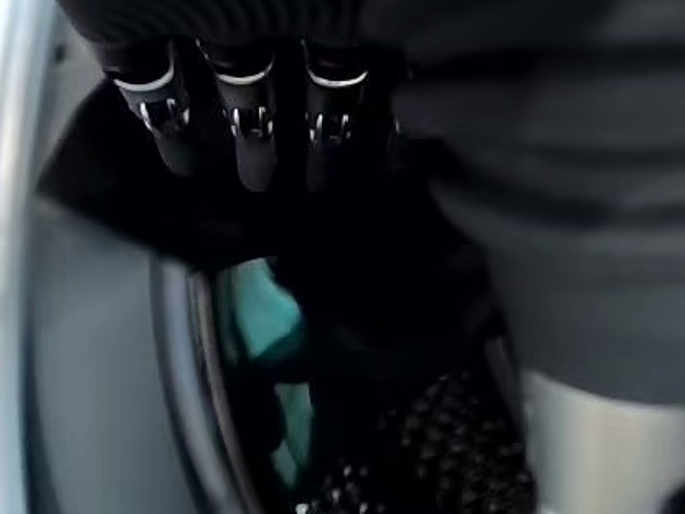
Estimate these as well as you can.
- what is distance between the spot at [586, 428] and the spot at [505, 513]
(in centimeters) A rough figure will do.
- Going straight from the spot at [586, 428] to the spot at [505, 513] covers 6 centimeters.
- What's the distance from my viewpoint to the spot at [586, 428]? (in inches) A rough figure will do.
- The range from the camera to the spot at [586, 428] is 3 inches.
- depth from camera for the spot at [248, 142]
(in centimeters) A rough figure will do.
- Measured from the camera, the spot at [248, 142] is 13 centimeters away.
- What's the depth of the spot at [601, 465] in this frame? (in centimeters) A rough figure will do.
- The spot at [601, 465] sits 7 centimeters from the camera.
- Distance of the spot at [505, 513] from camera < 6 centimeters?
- no
